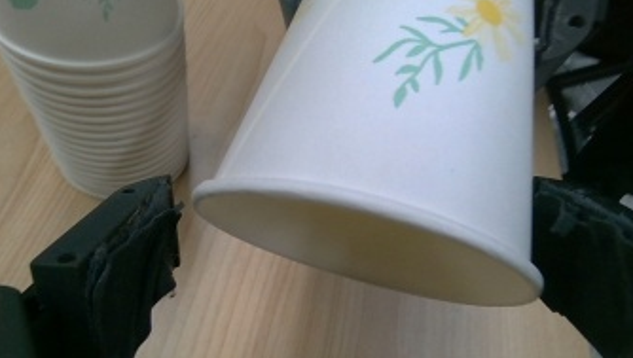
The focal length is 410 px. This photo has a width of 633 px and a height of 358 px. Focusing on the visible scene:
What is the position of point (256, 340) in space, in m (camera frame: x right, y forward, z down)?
(-0.029, 0.198, 0.079)

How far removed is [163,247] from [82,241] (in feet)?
0.066

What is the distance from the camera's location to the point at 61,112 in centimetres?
16.6

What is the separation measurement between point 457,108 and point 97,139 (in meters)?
0.164

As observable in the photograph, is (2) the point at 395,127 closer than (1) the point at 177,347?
Yes

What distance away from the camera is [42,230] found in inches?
8.02

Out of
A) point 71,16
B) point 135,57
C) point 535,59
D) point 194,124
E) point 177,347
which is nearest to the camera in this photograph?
point 535,59

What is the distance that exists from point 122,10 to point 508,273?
5.57 inches

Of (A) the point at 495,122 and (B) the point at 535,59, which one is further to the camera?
(B) the point at 535,59

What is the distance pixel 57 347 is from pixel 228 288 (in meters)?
0.146

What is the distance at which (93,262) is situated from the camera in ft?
0.213

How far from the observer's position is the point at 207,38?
307 mm

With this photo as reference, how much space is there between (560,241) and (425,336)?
15.2cm

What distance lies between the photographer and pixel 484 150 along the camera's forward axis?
0.225 feet

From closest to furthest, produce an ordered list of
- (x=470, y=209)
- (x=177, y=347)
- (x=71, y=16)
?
(x=470, y=209) → (x=71, y=16) → (x=177, y=347)

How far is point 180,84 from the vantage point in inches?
7.50

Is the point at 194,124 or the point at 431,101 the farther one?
the point at 194,124

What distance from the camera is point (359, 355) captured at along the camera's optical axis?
0.205 metres

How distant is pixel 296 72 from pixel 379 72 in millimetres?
20

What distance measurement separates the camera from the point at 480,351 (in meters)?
0.220

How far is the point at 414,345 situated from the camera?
0.701 ft

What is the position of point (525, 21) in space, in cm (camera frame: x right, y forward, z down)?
(4.3, 8.6, -3.2)

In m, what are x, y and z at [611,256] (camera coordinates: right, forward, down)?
(0.053, 0.074, 0.014)
